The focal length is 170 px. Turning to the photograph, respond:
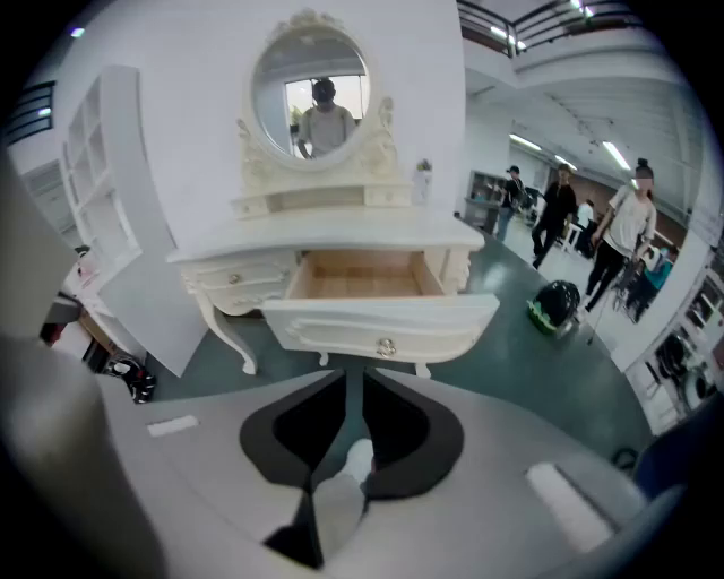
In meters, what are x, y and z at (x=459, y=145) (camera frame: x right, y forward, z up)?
(0.420, 0.530, 0.592)

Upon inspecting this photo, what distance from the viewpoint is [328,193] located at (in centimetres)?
64.0

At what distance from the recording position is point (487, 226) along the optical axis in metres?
2.87

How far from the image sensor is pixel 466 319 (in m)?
0.22

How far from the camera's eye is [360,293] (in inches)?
16.44

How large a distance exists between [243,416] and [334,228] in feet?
1.31

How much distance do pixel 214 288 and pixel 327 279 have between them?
34.9cm

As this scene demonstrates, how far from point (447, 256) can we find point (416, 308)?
0.26m

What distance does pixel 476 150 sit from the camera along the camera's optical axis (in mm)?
2366

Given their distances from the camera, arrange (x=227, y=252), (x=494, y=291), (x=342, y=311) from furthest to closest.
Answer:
1. (x=494, y=291)
2. (x=227, y=252)
3. (x=342, y=311)

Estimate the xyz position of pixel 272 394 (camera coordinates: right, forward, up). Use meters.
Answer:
(-0.038, 0.062, -0.047)

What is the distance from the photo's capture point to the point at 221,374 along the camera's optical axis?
0.77 metres

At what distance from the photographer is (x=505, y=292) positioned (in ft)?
4.29

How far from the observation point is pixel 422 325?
0.23m

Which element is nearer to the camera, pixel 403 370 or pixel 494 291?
pixel 403 370

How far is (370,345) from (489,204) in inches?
154.37

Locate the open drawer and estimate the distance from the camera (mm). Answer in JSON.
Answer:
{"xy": [362, 276], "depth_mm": 474}

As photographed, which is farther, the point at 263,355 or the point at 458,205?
the point at 458,205
